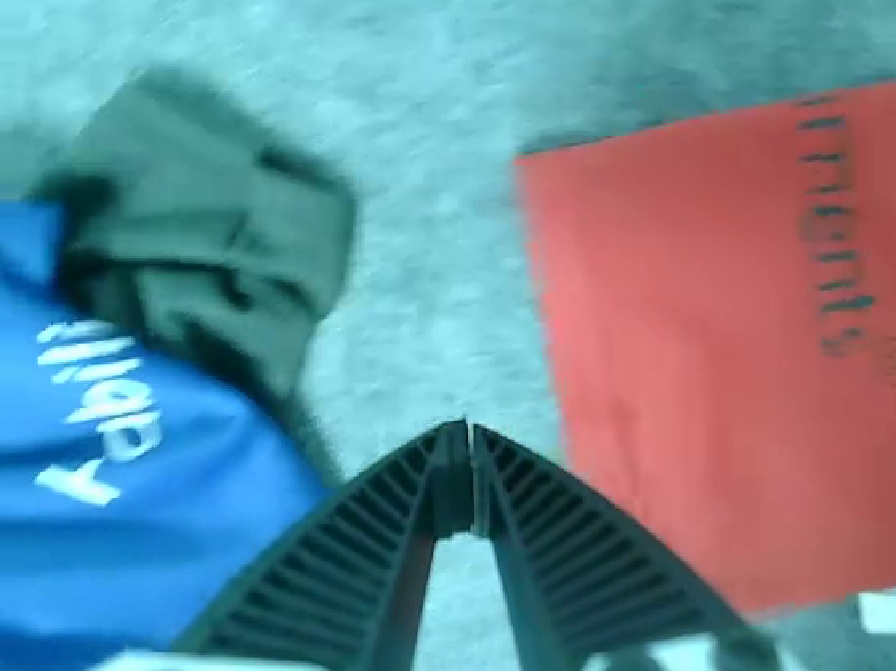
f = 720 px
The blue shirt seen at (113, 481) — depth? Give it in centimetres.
About 19.4 centimetres.
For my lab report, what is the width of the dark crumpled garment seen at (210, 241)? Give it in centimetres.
About 8.5 centimetres.
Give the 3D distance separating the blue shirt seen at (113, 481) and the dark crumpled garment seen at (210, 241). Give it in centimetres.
About 6.9 centimetres.
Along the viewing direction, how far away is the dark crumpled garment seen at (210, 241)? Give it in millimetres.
About 203 millimetres.
